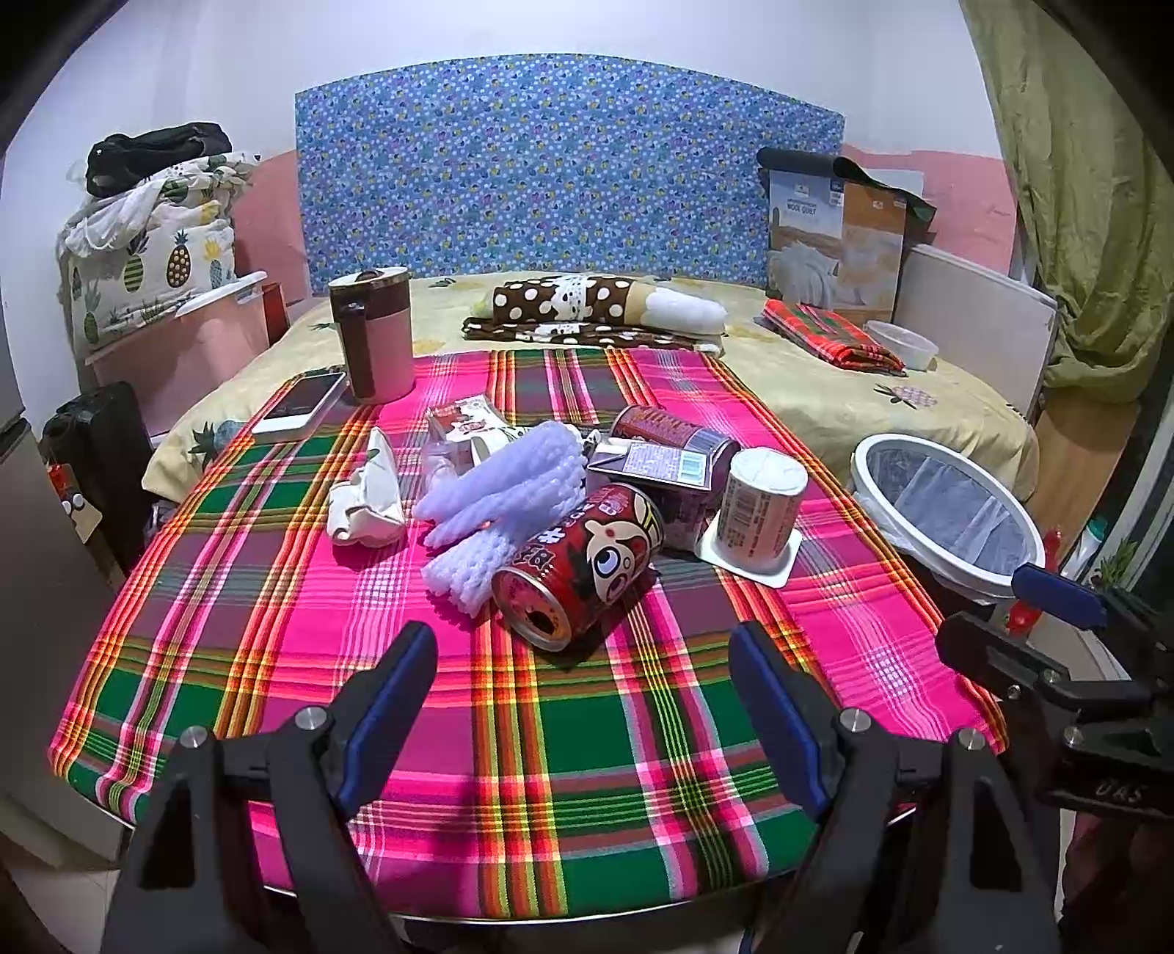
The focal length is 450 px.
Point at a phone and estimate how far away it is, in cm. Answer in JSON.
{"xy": [301, 415], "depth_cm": 38.6}
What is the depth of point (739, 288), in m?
1.393
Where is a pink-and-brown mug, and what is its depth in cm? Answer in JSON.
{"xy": [375, 332], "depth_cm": 37.9}
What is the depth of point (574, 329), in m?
0.815
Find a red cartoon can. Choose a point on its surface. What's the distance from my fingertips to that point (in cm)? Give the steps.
Where the fingertips would meet: at (580, 624), depth ≈ 13.1 cm
Red cartoon can: at (580, 566), depth ≈ 19.7 cm
Ahead = object depth - fingertip depth = 19.7 - 13.1 = 6.6 cm
Right of the fingertips ≈ 0.0 cm
Down from the fingertips ≈ -0.9 cm
Total distance = √(ahead² + right² + down²) = √(6.6² + 0.0² + (-0.9)²) = 6.7 cm
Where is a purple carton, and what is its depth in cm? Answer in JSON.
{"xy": [654, 467], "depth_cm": 25.3}
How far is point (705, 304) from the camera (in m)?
0.767
